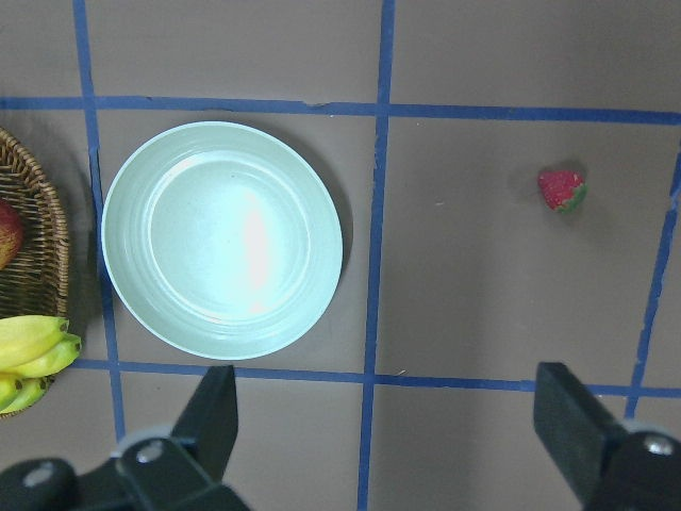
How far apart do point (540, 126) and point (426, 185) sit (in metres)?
0.10

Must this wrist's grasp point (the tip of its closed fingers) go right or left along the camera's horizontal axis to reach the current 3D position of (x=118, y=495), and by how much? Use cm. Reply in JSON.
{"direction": "left", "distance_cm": 5.4}

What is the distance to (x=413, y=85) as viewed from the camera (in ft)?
1.27

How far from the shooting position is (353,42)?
38.0 centimetres

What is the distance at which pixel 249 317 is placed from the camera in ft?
1.41

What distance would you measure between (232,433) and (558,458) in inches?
3.43

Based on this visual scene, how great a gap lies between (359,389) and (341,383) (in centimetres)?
1.7

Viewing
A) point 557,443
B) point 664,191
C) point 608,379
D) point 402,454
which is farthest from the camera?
point 402,454

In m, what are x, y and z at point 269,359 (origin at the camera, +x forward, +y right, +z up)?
(0.452, -0.072, -0.096)

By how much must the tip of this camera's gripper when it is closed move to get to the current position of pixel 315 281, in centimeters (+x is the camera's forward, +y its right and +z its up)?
(25.5, -4.0, 1.6)

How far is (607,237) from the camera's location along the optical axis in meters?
0.41

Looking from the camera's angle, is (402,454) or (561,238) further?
(402,454)

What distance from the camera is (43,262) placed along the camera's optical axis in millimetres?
424

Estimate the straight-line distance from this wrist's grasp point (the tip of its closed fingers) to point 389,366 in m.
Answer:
0.30

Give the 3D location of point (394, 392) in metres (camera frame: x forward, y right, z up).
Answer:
(0.455, 0.041, -0.127)

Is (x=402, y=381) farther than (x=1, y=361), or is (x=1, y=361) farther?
(x=402, y=381)

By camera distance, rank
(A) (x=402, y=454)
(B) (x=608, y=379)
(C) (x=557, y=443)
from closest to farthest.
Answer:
(C) (x=557, y=443) < (B) (x=608, y=379) < (A) (x=402, y=454)

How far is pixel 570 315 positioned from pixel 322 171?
0.24 meters

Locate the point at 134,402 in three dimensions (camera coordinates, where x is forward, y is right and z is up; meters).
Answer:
(0.471, -0.204, -0.141)

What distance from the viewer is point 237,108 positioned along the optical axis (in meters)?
0.40

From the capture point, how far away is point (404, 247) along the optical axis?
16.49 inches

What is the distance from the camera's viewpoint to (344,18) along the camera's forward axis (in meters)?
0.38

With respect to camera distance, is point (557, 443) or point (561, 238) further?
point (561, 238)

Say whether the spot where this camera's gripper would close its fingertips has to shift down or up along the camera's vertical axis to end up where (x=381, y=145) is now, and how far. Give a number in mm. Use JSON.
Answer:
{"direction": "up", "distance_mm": 126}

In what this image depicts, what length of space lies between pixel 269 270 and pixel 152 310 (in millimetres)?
105

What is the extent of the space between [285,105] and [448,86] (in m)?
0.13

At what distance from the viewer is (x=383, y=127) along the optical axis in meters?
0.40
